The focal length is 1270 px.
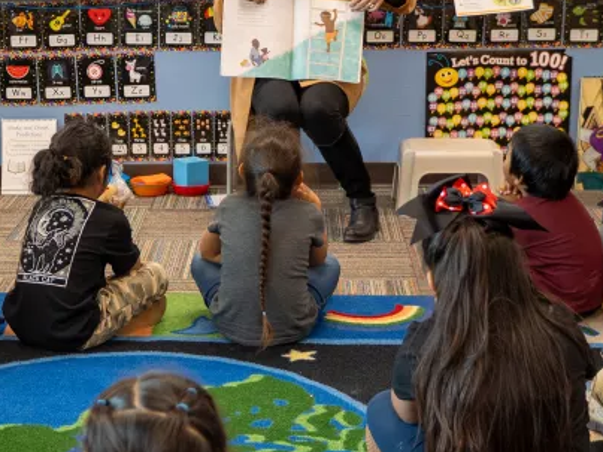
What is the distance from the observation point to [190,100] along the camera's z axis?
5354 millimetres

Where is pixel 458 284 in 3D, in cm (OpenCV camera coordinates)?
(28, 10, 227)

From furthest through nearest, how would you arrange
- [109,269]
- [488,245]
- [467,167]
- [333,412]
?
[467,167] > [109,269] > [333,412] > [488,245]

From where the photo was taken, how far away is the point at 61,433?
2927mm

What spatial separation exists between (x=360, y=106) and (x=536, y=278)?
1.95 metres

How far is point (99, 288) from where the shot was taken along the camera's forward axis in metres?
3.44

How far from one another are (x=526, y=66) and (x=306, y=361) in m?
2.38

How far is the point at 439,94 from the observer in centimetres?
532

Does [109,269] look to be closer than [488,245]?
No

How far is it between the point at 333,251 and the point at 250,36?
87 cm

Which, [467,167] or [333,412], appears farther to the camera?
[467,167]

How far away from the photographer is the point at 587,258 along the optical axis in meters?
3.56

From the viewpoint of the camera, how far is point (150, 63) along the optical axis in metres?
5.31

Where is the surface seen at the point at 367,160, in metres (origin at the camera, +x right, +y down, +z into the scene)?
(0.28, -0.28, 5.41)

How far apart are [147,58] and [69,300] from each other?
213 centimetres

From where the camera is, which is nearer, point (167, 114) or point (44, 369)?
point (44, 369)

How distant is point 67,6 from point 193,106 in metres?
0.65

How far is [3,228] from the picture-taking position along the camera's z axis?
4779 mm

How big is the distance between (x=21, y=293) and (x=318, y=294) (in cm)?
84

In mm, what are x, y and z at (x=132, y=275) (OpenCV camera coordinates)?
(-473, 138, 3553)

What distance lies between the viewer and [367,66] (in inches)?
207

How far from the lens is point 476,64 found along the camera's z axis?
209 inches

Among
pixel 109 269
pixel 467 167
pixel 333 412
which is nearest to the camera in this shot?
pixel 333 412
